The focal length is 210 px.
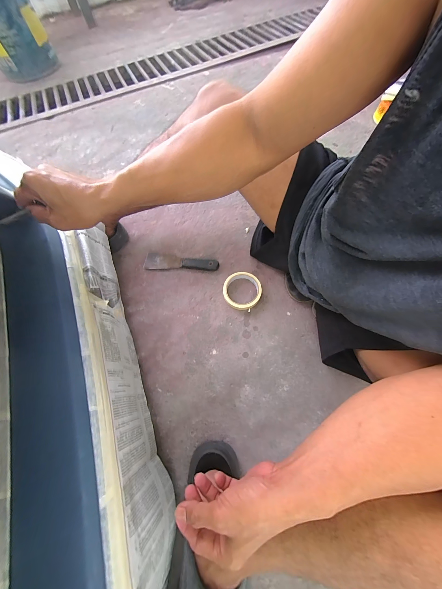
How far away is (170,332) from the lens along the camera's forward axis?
0.500 meters

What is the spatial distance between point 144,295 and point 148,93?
868 millimetres

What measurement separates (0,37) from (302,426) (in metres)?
1.704

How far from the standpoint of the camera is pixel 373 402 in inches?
9.44

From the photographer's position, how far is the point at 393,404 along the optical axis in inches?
8.91

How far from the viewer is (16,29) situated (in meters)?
0.841

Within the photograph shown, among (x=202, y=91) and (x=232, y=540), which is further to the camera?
(x=202, y=91)

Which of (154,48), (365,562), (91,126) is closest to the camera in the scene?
(365,562)

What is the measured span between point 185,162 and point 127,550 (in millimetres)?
443

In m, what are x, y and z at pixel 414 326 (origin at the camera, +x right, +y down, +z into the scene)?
(0.214, 0.035, 0.234)

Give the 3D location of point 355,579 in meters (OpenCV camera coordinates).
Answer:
(0.140, 0.297, 0.221)

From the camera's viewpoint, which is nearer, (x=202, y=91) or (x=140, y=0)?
(x=202, y=91)

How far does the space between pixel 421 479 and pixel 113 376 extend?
0.368 meters

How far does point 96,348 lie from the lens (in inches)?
11.95

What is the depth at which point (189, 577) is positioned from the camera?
288 millimetres

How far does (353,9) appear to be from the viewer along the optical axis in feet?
0.511

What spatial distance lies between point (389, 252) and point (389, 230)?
2.7cm

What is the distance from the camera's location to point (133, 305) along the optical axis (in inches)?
21.10

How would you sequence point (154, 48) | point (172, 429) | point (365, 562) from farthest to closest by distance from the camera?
point (154, 48) → point (172, 429) → point (365, 562)

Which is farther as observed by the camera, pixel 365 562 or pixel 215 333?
pixel 215 333

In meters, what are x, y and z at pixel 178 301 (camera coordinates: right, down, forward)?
(-0.105, 0.017, 0.529)

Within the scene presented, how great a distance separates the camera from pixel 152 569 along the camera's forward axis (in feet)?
0.865

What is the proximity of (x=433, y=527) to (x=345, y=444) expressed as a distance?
99 mm
